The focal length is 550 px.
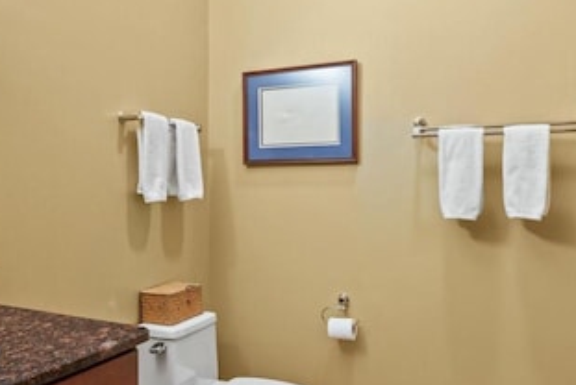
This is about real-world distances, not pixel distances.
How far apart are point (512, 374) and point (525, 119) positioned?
977mm

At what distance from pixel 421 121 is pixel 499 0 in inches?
21.0

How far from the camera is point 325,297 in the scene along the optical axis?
2.47 meters

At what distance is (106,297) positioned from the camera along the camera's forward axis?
6.32 feet

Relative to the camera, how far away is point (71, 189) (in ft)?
5.79

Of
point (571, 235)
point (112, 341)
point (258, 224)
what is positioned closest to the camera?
point (112, 341)

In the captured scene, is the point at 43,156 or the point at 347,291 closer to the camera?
the point at 43,156

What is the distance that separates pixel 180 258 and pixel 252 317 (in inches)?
18.3

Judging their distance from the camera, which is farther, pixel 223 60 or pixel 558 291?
pixel 223 60

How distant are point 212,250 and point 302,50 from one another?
3.39ft

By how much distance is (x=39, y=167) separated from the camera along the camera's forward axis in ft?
5.34

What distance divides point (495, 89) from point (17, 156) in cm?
178

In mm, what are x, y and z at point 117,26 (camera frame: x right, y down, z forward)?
(-649, -627, 2001)

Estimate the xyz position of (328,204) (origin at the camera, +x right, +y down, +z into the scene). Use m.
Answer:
(0.16, 0.05, 2.47)

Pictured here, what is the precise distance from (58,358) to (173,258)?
54.0 inches

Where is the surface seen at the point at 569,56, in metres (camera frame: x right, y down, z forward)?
(1.01, -0.50, 2.19)

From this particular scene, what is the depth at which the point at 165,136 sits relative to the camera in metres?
2.11

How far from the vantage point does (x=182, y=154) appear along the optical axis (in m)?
2.19

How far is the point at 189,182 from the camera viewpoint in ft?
7.31

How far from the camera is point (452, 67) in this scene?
7.58ft

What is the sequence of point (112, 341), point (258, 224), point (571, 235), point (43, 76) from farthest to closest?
point (258, 224), point (571, 235), point (43, 76), point (112, 341)

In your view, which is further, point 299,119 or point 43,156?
point 299,119

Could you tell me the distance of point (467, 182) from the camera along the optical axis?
218cm
